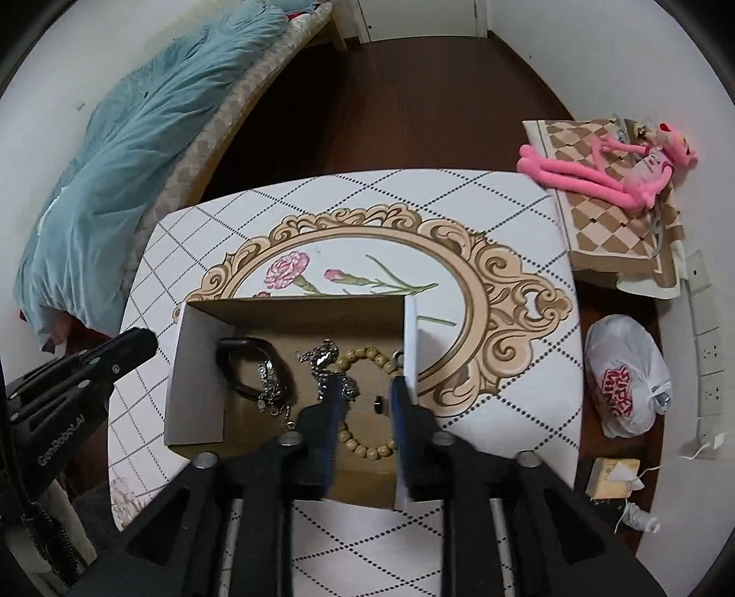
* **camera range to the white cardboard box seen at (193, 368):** 8 inches
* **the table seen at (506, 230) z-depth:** 9 inches
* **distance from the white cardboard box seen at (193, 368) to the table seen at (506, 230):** 12 inches
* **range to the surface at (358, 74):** 46 inches
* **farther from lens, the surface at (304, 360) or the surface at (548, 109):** The surface at (548, 109)
